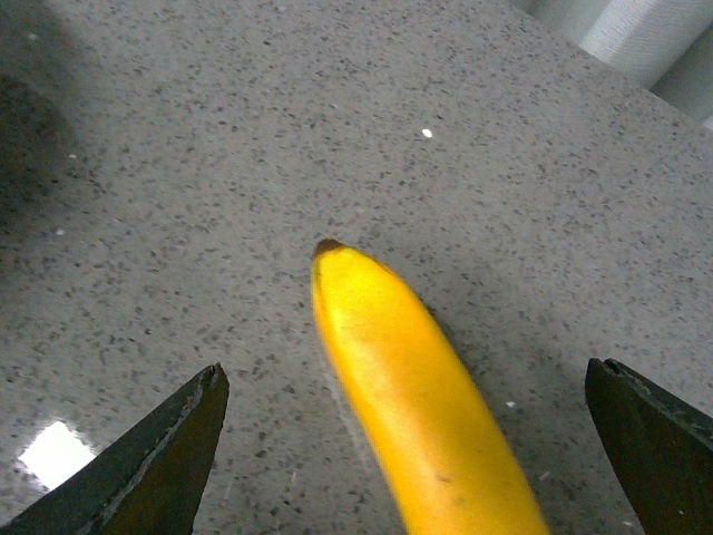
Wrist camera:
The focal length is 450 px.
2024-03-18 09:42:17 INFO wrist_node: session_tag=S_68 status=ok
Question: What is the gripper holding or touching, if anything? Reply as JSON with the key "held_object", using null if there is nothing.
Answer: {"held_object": null}

Question: Need depth of the spot at pixel (584, 321) from the camera. Use centimeters.
Answer: 16 centimetres

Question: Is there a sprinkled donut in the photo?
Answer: No, there isn't one.

Question: Where along the depth axis is the spot at pixel (25, 154), counting from the camera? Use centimeters.
Answer: 17 centimetres

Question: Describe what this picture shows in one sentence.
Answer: A yellow banana with a dark tip lies on a speckled grey surface, with two black gripper fingers at the lower left and right edges.

Question: Tell me which of the spot at pixel (126, 110) and the banana at (412, 390) sits nearer to the lens.
Answer: The banana at (412, 390)

Question: Which one is more distant from the lens: the spot at pixel (681, 46) or the spot at pixel (280, 223)?
Answer: The spot at pixel (681, 46)

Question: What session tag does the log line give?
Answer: The session tag is S_68.

